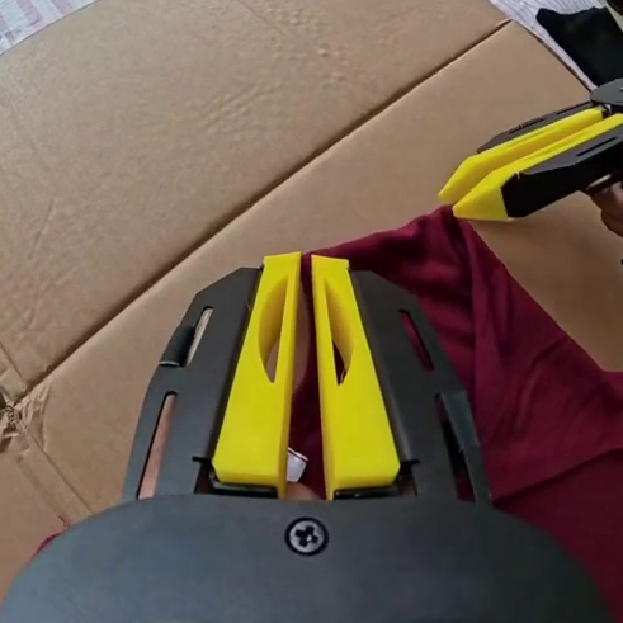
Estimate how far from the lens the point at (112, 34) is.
around 317 mm
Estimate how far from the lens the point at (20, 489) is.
around 233 mm
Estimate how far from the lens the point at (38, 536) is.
around 230 mm
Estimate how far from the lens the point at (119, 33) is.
around 319 mm
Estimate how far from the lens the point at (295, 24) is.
around 384 mm
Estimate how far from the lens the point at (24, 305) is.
around 261 mm
